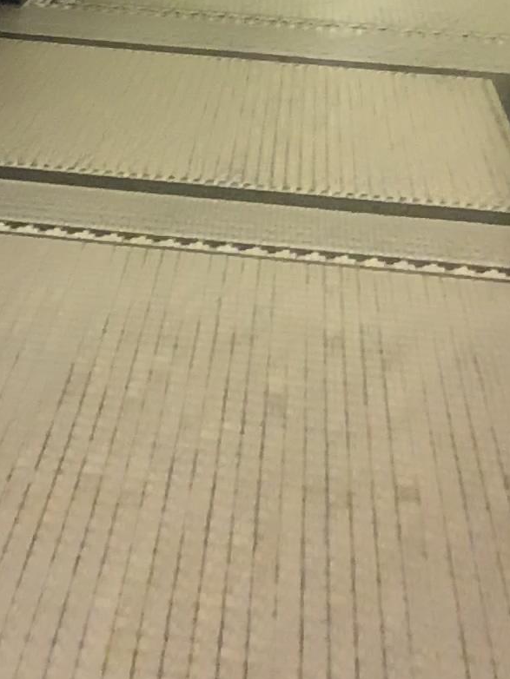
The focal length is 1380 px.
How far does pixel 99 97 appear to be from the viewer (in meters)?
4.84

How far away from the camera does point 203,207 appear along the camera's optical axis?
13.1ft

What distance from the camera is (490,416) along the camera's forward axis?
10.1ft

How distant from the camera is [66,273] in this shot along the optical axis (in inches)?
140

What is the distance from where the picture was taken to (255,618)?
238 centimetres

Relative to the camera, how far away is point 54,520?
2.57 meters

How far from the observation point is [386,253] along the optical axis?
3830 millimetres

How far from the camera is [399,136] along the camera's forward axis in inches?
185

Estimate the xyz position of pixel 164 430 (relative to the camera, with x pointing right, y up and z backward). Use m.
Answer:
(-0.19, -0.18, -2.90)

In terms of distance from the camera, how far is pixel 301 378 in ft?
10.4
